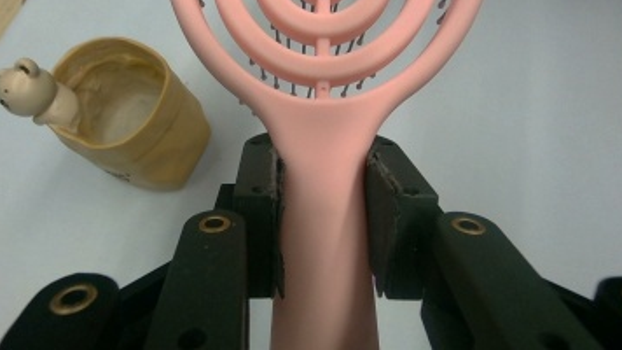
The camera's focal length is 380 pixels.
[INFO] the small tan cup z distance from camera (centimeters): 19.2
[INFO] max dimension of the small tan cup (centimeters): 9.6
[INFO] the small tan cup width, estimated (centimeters): 6.8
